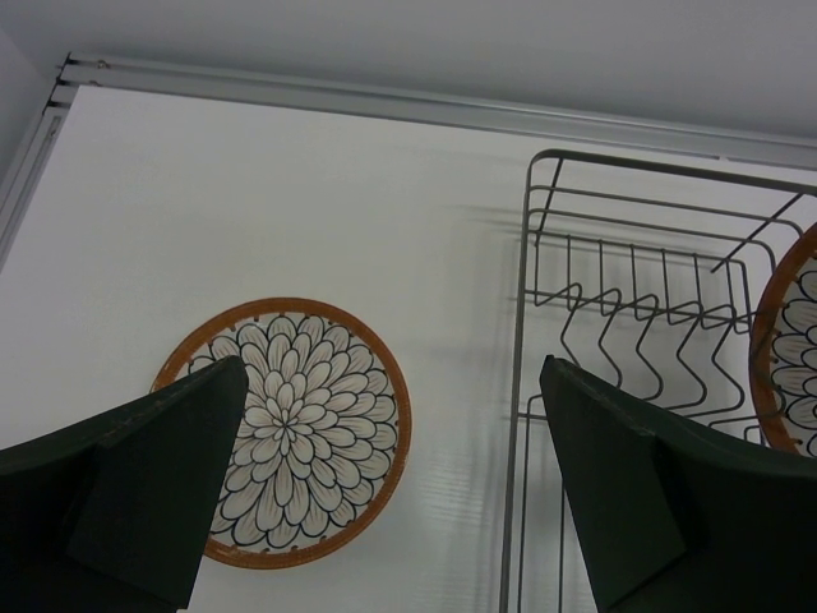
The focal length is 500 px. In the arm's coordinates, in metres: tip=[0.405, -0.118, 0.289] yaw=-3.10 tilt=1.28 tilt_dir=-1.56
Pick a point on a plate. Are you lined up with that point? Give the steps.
Plate: pixel (324, 433)
Where the gripper would land if lowered vertically: (377, 465)
Offset right in the picture ≈ -0.043 m
Offset up in the picture ≈ 0.026 m
Picture right, in the arm's axes = (cos(yaw), sin(yaw)) = (cos(-3.10), sin(-3.10)) = (-0.999, -0.042)
Picture up, in the arm's axes = (-sin(yaw), cos(yaw)) = (0.042, -0.999)
Move = offset right × picture right + offset up × picture up = -0.043 × (-0.999, -0.042) + 0.026 × (0.042, -0.999) = (0.044, -0.024) m
New position = tip + move = (0.405, -0.118) + (0.044, -0.024) = (0.449, -0.142) m
Distance to move = √(0.044² + (-0.024)²) = 0.050 m
Lined up (within 0.02 m)? 0.050 ≥ 0.02, so no
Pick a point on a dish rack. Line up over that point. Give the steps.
Dish rack: pixel (647, 261)
Where the gripper would land if lowered vertically: (377, 465)
Offset right in the picture ≈ 0.260 m
Offset up in the picture ≈ 0.188 m
Picture right, in the arm's axes = (cos(yaw), sin(yaw)) = (cos(-3.10), sin(-3.10)) = (-0.999, -0.042)
Picture up, in the arm's axes = (-sin(yaw), cos(yaw)) = (0.042, -0.999)
Move = offset right × picture right + offset up × picture up = 0.260 × (-0.999, -0.042) + 0.188 × (0.042, -0.999) = (-0.252, -0.199) m
New position = tip + move = (0.405, -0.118) + (-0.252, -0.199) = (0.153, -0.317) m
Distance to move = √((-0.252)² + (-0.199)²) = 0.321 m
Already lined up (within 0.02 m)? 0.321 ≥ 0.02, so no
